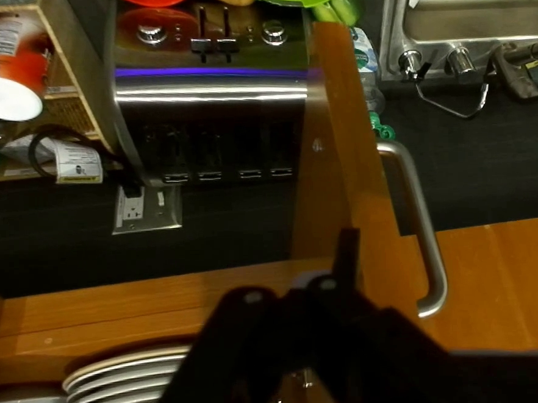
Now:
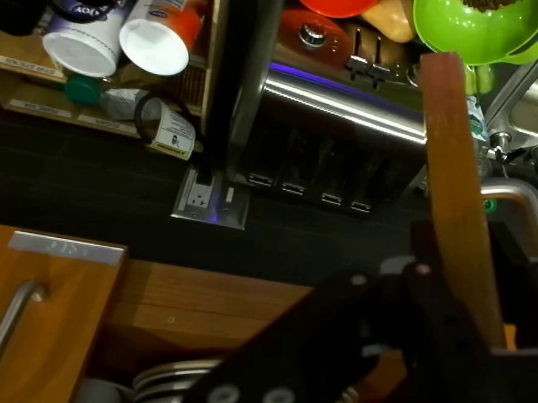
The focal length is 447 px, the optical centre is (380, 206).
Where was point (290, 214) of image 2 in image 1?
[223, 198]
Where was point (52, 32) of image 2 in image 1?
out of view
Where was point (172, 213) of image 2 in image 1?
[113, 232]
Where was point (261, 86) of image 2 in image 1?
[116, 99]
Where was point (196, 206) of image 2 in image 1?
[131, 219]
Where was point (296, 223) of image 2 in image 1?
[230, 205]
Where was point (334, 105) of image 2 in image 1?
[194, 91]
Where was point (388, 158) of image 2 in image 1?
[274, 122]
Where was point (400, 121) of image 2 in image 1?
[266, 84]
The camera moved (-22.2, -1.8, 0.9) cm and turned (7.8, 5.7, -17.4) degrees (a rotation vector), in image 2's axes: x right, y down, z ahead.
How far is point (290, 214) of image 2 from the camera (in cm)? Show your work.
Same point in image 1: (223, 198)
Lens distortion: small
Without the rotation = (223, 198) rotated by (-7.8, -5.7, 17.4) degrees = (173, 204)
Shift in x = 173 - 290 = -117 px
Pixels from centre = 173 - 380 = -207 px
Depth = (focal length * move right - pixels from centre * move ahead) / shift = (447 * (-22.2) - (-207) * 0.9) / (-117) = (-9923.4 - (-186.3)) / (-117) = -9737.1 / (-117) = 83.2 cm
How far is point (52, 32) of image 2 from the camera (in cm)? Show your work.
Same point in image 1: out of view, so can't triangulate
Depth by eye ~ 54.2 cm
